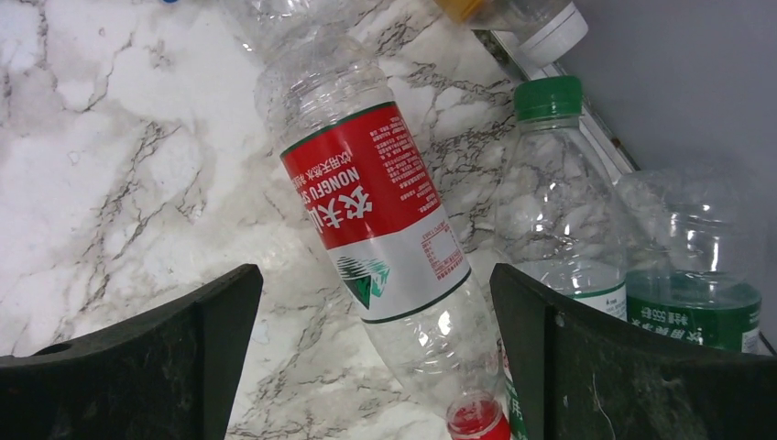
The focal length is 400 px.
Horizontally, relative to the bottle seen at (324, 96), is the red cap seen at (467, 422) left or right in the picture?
Right.
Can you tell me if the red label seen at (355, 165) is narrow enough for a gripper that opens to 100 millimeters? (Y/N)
Y.
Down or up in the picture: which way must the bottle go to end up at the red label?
Down.
